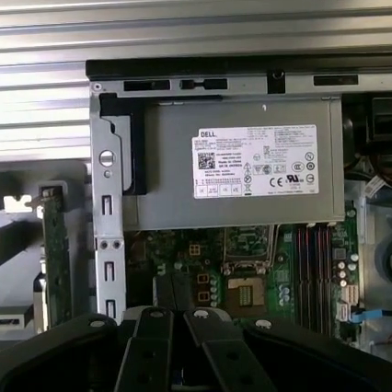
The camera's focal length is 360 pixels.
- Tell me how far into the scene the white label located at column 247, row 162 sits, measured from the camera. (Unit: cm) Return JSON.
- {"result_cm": 22.3}
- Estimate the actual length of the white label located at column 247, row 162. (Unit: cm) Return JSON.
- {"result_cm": 7.7}
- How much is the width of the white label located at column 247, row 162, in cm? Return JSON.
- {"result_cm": 4.2}
